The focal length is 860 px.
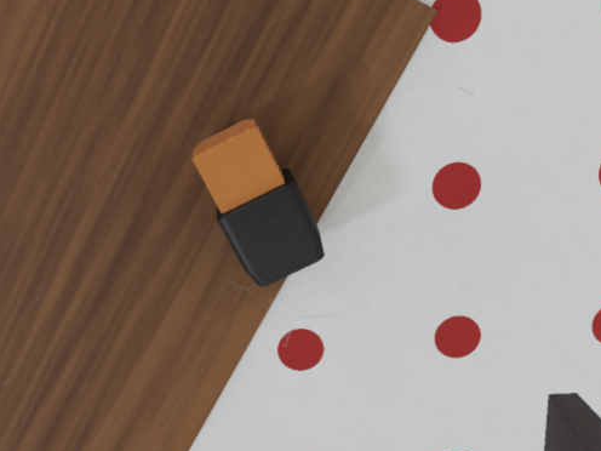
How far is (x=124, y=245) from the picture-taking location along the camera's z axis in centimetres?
24.0

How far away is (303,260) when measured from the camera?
0.227 meters

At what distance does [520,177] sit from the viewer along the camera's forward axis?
0.244 m

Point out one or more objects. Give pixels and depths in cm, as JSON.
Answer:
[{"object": "plug", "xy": [258, 204], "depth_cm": 22.0}]

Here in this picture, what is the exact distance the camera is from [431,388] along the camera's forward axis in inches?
10.37

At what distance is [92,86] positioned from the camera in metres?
0.226

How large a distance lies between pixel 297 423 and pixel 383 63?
112 millimetres

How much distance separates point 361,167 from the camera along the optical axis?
24.0 centimetres

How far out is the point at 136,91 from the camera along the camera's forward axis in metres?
0.227

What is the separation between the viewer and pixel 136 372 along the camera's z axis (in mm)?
253

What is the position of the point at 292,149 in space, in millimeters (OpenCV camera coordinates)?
(-2, -21, 236)

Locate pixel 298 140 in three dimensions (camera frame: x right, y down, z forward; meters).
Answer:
(-0.001, -0.023, 0.235)
